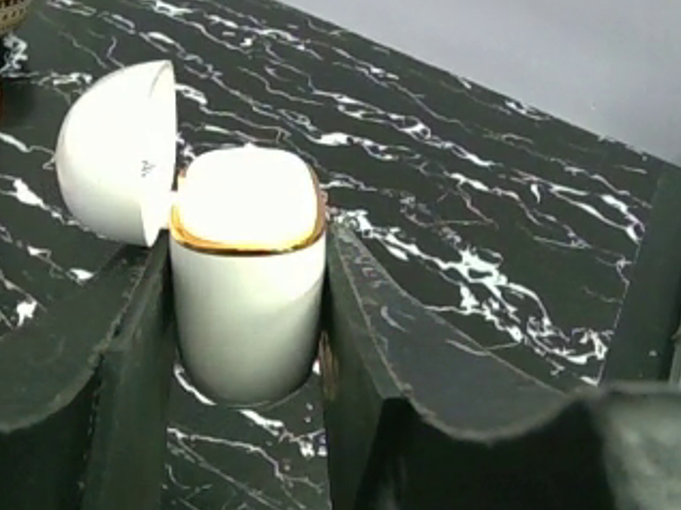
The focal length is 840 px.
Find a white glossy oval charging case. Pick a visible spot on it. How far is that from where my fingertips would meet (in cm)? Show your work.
Where the fingertips would meet: pixel (245, 245), depth ≈ 14.9 cm
White glossy oval charging case: pixel (245, 215), depth ≈ 11.6 cm
Forward = object depth - fingertip depth = 11.6 - 14.9 = -3.3 cm
Right of the fingertips ≈ 0.0 cm
Down from the fingertips ≈ -0.8 cm
Straight-line distance = sqrt(forward^2 + right^2 + down^2) = sqrt((-3.3)^2 + 0.0^2 + (-0.8)^2) = 3.4 cm
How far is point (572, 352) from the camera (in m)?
0.51
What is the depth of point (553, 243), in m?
0.59
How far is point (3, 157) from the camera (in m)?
0.56
